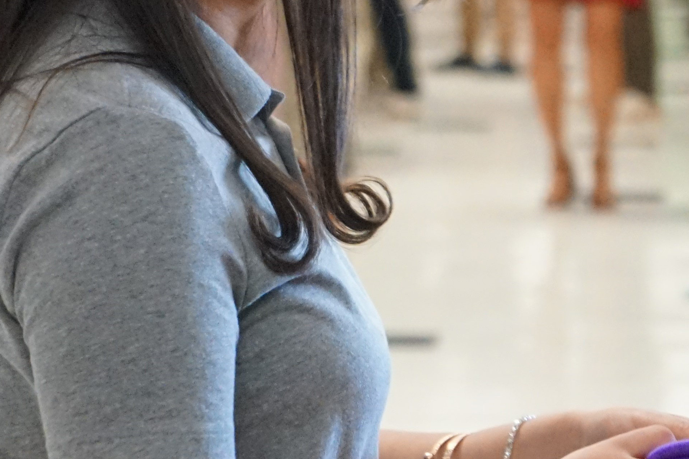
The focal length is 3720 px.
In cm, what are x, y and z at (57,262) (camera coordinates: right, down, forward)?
(-17, 2, 217)

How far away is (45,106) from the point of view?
7.47ft

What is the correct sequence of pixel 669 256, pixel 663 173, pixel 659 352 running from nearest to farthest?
pixel 659 352 → pixel 669 256 → pixel 663 173

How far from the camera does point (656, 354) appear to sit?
9825 millimetres

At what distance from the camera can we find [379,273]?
1189cm

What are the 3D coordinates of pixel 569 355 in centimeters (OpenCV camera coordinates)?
(60, 33, 986)

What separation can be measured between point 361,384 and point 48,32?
0.31 meters

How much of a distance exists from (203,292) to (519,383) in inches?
283

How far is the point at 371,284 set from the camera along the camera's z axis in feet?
37.9

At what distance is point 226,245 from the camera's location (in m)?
2.23

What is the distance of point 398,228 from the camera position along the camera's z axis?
1322 cm

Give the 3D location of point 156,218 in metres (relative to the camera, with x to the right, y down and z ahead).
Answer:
(-0.11, -0.01, 2.16)

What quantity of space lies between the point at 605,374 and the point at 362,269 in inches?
102

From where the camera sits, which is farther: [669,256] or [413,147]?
[413,147]

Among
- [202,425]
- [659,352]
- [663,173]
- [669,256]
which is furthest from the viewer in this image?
[663,173]

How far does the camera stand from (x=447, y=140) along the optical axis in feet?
55.7

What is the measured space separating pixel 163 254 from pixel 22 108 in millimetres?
218

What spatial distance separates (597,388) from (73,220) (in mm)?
7097

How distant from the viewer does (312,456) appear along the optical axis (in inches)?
93.2

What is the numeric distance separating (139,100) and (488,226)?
11.0m

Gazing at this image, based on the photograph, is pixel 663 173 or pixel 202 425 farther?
pixel 663 173

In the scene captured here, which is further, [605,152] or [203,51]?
[605,152]

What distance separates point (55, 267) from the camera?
7.11 ft
